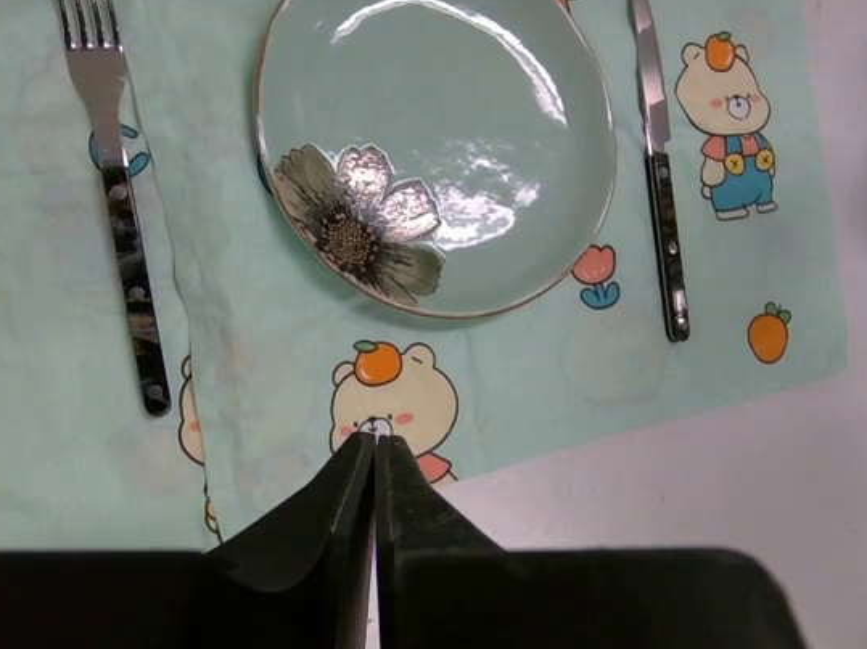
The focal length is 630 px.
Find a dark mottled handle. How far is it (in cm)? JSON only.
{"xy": [124, 222], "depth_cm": 28.6}
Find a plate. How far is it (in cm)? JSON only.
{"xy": [435, 130], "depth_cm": 33.7}
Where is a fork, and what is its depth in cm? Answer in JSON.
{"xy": [95, 61], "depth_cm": 28.5}
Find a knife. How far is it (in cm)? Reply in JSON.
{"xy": [649, 58], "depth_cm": 38.0}
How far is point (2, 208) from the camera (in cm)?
27.6
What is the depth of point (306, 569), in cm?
6.9
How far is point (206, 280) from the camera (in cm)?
30.3
